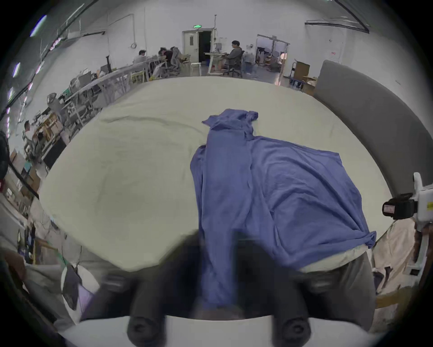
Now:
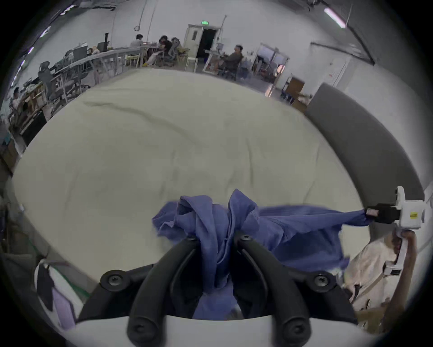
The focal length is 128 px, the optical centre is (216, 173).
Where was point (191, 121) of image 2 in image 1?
[205, 119]
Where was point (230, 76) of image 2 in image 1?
[236, 73]
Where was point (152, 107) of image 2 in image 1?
[166, 113]
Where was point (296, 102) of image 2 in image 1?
[306, 86]
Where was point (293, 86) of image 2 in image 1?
[299, 71]
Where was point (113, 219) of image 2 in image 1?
[141, 212]
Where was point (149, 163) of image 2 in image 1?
[171, 159]
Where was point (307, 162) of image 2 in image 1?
[325, 141]
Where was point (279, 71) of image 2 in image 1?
[282, 58]
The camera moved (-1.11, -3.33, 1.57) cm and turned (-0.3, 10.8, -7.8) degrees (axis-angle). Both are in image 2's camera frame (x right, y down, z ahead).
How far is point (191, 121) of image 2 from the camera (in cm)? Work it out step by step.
In image 1: (205, 119)
Lens distortion: small
With the camera's turn undone = (205, 119) rotated by (0.3, -10.8, 7.8) degrees = (188, 114)
Disparity in y = 114 - 121 = -7 px, too small to triangulate
Depth ≈ 42.2 cm
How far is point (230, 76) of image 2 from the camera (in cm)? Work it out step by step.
In image 1: (236, 73)
Lens distortion: too large to triangulate
Depth ≈ 348.5 cm
